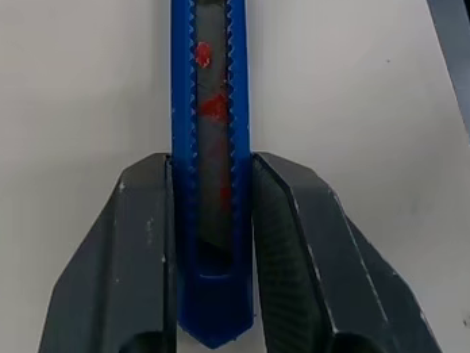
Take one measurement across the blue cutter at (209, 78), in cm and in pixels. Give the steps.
True span: about 1.5 cm
Opposite edges: (172, 79), (247, 78)
Span in pixels = sqrt((247 - 172)^2 + (79 - 78)^2) = 75 px
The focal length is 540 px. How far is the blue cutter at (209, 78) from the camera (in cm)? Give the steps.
Distance from the camera = focal length * true span / span in pixels = 540 * 1.5 / 75 = 10.8 cm
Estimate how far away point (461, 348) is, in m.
0.10
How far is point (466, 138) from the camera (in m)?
0.11
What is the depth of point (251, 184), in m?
0.10
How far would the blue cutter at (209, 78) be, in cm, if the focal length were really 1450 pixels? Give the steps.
Distance from the camera = focal length * true span / span in pixels = 1450 * 1.5 / 75 = 29.0 cm
